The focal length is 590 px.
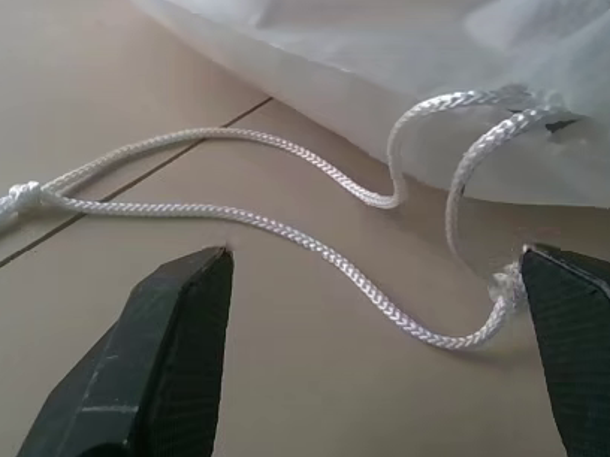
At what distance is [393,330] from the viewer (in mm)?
152

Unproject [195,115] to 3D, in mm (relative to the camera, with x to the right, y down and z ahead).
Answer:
(-41, -42, 220)

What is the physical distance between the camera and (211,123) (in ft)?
0.714

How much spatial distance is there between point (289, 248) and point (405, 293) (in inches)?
1.47

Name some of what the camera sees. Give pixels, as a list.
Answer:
- loose cord (226, 135)

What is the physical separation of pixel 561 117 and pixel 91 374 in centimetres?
10.6

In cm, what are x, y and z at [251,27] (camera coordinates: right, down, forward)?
(-1.6, -6.0, 17.5)

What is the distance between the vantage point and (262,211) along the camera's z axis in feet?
0.615

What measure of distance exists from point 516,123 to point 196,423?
0.302 feet

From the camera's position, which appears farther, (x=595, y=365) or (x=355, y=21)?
(x=355, y=21)

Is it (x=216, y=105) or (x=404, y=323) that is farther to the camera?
(x=216, y=105)

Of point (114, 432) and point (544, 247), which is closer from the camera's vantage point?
point (114, 432)

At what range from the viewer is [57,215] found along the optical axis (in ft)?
0.593

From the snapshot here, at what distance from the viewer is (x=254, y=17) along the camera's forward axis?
0.572 feet

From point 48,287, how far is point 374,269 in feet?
0.297

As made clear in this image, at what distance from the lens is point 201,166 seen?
201 millimetres

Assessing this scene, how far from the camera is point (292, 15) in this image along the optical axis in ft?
0.570

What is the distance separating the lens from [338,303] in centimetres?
15.9
